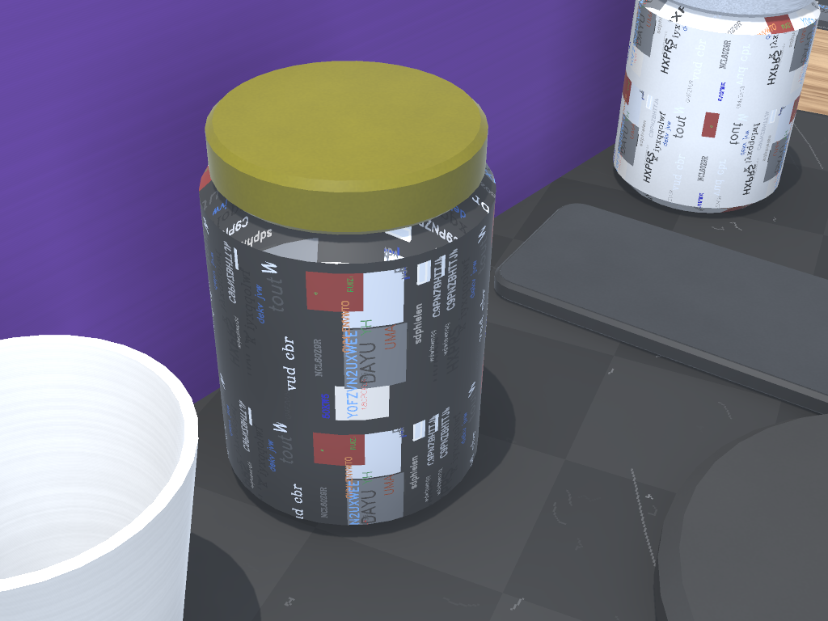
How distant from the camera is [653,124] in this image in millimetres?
463

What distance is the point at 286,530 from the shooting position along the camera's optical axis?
0.327 m

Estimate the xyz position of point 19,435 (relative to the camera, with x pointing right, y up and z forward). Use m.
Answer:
(-0.100, -0.032, 0.281)

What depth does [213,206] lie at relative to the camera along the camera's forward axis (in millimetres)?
284

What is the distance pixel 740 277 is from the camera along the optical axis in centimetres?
42.5

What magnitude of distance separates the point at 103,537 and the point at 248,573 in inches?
1.66

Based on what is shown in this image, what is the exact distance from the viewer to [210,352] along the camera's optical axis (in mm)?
368

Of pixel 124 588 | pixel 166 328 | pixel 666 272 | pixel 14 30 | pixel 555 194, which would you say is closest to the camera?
pixel 124 588

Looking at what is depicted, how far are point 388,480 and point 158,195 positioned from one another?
10.6cm

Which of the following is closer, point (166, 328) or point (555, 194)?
point (166, 328)

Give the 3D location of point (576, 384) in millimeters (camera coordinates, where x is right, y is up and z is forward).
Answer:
(57, -26, 384)

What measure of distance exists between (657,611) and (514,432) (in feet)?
0.278

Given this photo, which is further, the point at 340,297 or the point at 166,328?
the point at 166,328

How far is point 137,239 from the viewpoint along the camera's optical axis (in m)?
0.323

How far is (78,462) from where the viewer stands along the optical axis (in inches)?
11.32

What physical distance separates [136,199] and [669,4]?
0.236 m

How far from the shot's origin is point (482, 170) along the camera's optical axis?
28.6cm

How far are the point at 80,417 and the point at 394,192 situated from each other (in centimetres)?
9.9

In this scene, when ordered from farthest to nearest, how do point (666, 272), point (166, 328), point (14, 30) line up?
1. point (666, 272)
2. point (166, 328)
3. point (14, 30)

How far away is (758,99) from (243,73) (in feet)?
0.727

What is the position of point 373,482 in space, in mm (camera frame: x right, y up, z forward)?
(-12, -48, 312)

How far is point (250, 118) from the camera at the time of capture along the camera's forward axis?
28.6cm

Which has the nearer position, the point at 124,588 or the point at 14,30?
the point at 124,588
